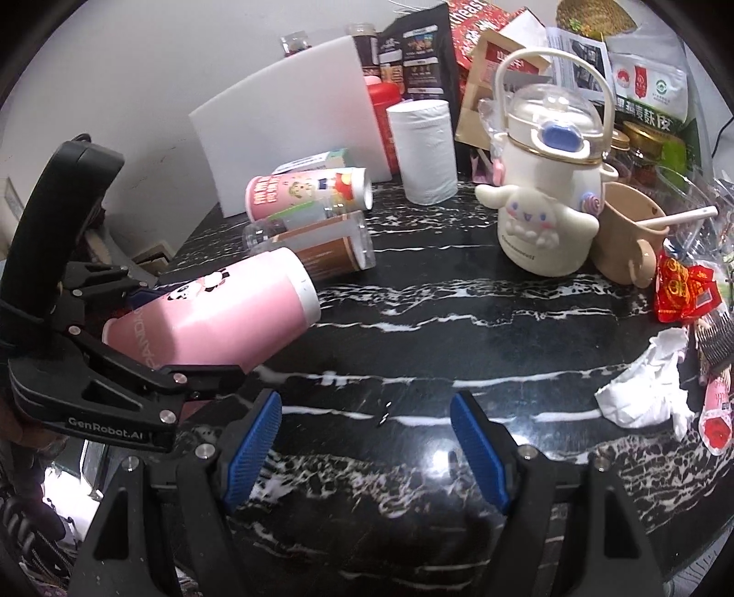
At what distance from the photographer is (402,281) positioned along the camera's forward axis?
10.88 inches

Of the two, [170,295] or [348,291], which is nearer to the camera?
[170,295]

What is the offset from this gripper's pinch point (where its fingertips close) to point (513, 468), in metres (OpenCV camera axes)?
(0.044, 0.009, -0.061)

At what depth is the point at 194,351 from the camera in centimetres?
13.6

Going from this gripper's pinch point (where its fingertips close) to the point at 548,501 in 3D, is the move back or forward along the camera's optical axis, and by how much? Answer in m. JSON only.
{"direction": "back", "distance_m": 0.079}

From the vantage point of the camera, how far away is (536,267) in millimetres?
219

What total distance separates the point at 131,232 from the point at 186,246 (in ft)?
2.330

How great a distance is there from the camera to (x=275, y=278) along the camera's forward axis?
6.61 inches

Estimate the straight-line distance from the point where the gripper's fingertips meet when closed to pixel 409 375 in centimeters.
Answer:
9.0

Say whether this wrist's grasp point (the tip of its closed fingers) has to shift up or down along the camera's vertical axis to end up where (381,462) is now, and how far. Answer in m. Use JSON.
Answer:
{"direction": "down", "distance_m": 0.064}

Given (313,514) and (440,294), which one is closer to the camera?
(313,514)

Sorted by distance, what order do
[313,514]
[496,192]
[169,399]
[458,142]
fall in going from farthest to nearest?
[458,142] > [496,192] > [313,514] > [169,399]

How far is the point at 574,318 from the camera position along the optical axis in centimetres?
19.8

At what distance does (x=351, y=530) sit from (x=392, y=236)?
0.298 m

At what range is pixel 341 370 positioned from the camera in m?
0.231

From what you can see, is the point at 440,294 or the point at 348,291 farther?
the point at 348,291

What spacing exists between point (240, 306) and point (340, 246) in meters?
0.129

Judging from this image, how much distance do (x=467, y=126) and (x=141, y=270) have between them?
115.5cm

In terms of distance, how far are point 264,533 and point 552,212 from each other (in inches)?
12.38

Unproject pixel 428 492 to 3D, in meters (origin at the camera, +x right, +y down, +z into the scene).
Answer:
(0.042, 0.114, 0.155)

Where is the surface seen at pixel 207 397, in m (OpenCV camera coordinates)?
(-0.085, 0.043, 0.132)

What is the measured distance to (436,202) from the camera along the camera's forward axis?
34.9cm

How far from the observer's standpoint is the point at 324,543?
0.479 feet

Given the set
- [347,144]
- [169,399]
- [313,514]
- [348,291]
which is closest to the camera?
[169,399]

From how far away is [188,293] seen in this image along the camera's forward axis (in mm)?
146

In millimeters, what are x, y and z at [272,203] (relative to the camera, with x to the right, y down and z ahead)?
(-126, -154, 348)

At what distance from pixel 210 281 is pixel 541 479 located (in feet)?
0.616
